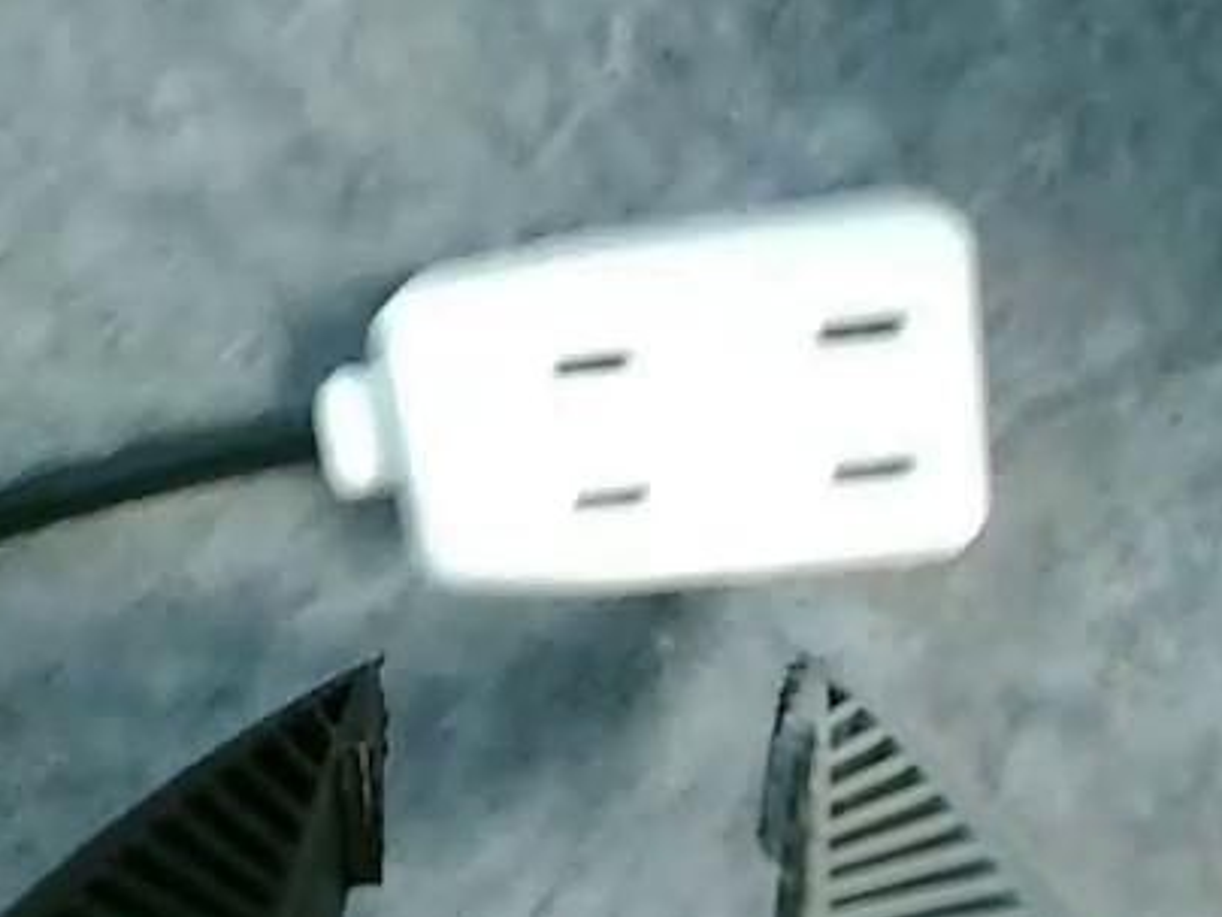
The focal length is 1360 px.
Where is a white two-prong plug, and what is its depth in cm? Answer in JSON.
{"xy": [703, 400], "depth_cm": 14.1}
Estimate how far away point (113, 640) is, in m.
0.175
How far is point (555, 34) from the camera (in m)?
0.141
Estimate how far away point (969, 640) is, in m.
0.146
